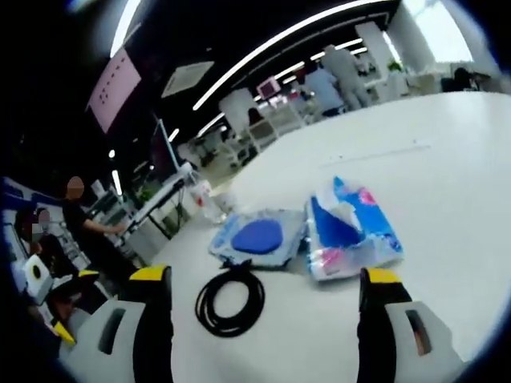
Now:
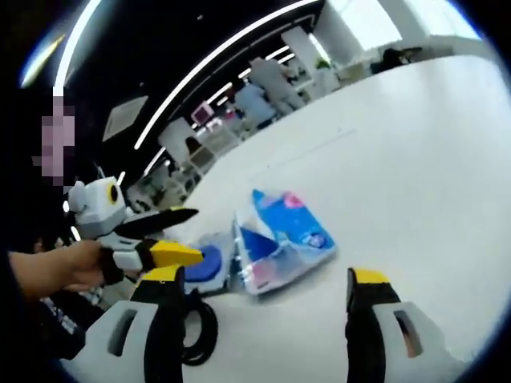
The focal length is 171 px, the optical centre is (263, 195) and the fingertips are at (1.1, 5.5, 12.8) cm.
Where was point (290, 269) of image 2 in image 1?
[364, 263]
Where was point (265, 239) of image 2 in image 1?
[349, 228]
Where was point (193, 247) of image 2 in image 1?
[251, 218]
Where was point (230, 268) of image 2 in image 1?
[298, 248]
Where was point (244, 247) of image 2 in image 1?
[315, 230]
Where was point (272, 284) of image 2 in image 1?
[343, 273]
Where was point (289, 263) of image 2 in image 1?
[365, 256]
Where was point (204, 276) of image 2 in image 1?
[262, 249]
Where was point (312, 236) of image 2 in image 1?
[384, 236]
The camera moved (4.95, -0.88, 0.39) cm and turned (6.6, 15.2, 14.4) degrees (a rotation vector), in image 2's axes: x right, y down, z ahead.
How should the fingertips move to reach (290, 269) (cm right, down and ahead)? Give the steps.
In image 1: (364, 263)
Lens distortion: too large to triangulate
Depth: about 14.9 cm
Right of the camera: about 2.6 cm
Down from the camera: about 7.0 cm
From the fingertips = (right, down, depth) - fingertips = (2.6, 7.0, 14.9) - (1.1, 5.5, 12.8) = (1.5, 1.5, 2.1) cm
If I closed now, would that point be between the fingertips? no
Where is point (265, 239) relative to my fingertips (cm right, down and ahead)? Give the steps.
In image 1: (349, 228)
Lens distortion: too large to triangulate
Depth: about 16.6 cm
Right of the camera = (x - centre x) * depth / focal length = (265 - 263) * 16.6 / 171 = 0.2 cm
Down from the camera = (y - centre y) * depth / focal length = (239 - 195) * 16.6 / 171 = 4.3 cm
From the fingertips = (right, down, depth) - fingertips = (0.2, 4.3, 16.6) - (1.1, 5.5, 12.8) = (-0.9, -1.2, 3.8) cm
If I closed now, would that point be between the fingertips? no
